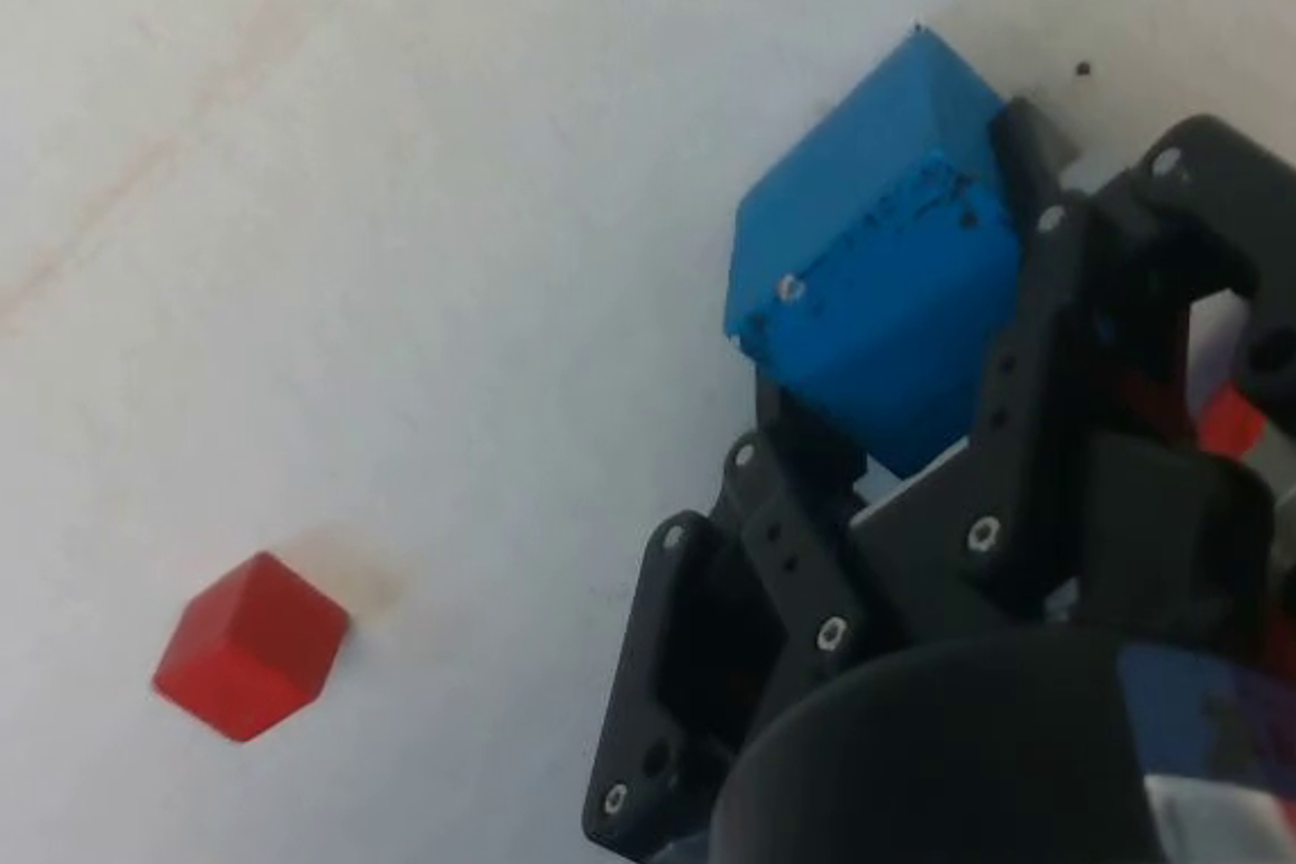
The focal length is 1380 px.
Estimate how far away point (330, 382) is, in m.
0.31
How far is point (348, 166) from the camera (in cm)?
27.5
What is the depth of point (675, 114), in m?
0.26
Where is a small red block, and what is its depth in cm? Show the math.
Pixel: (255, 642)
Opposite edges: (205, 722), (300, 579)
Span in pixels = √((300 - 205)² + (722 - 579)²) = 172 px
Physical span ≈ 4.0 cm
Distance = focal length · physical span / span in pixels = 1380 · 4.0 / 172 = 32.1 cm
